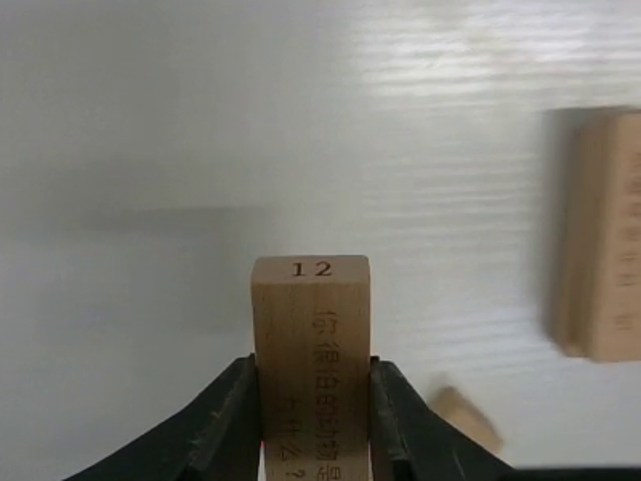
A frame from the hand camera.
**From the camera, how far is the spot at pixel (632, 172)?**
17.6 centimetres

**How far is the spot at pixel (603, 164) from where the picture was taken?**
18.0 centimetres

**From the camera, how far is the spot at pixel (255, 29)?**
19.0 centimetres

**How far are the spot at pixel (603, 164) and the spot at pixel (255, 29) from each other?**
10.8 centimetres

**How far is the spot at pixel (378, 228) from me, looking through this camera?**
20.5 centimetres

